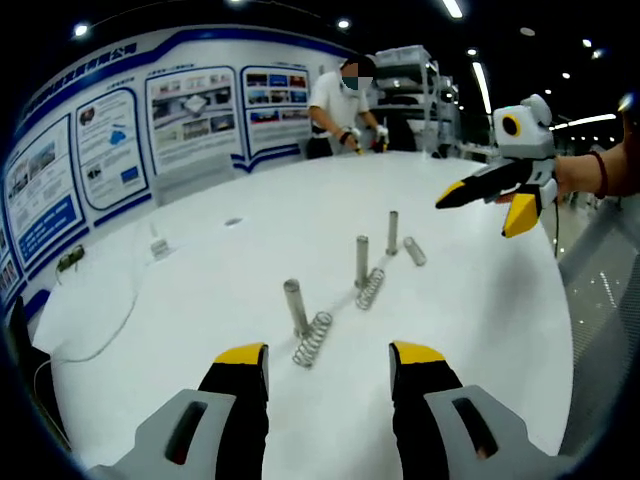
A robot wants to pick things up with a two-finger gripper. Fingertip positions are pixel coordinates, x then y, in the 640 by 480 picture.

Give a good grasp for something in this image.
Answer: [[282, 297], [322, 326]]

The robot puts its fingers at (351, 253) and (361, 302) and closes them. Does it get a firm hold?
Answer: Yes

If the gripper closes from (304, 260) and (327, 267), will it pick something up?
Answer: No

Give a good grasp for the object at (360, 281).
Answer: [[353, 274], [376, 259]]

